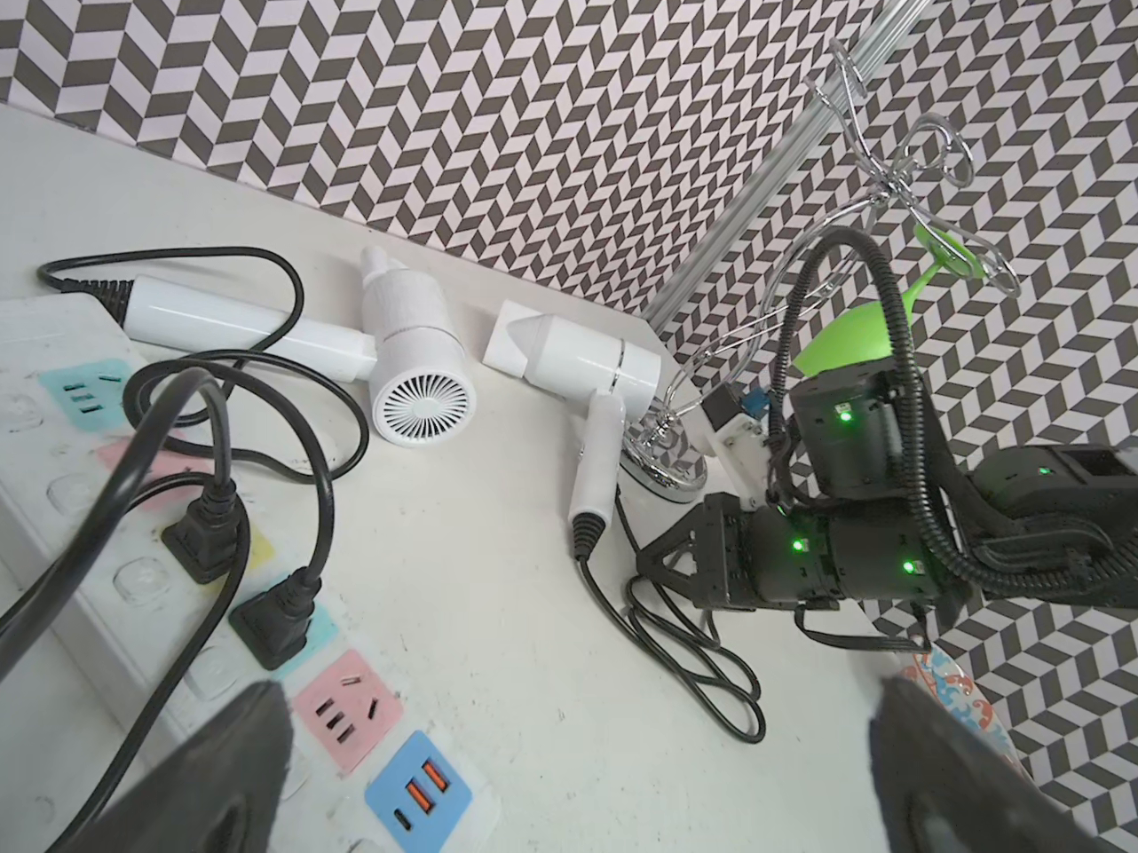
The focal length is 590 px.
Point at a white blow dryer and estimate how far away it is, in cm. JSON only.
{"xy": [578, 362], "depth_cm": 54.5}
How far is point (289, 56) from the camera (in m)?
0.490
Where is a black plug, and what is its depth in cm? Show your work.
Pixel: (270, 621)
Edges: (247, 645), (317, 592)
Span in pixels = √((317 − 247)² + (645 − 592)²) = 88 px
True span ≈ 3.6 cm
Depth = focal length × true span / span in pixels = 590 × 3.6 / 88 = 24.1 cm
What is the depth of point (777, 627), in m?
0.544
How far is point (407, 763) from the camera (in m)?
0.240
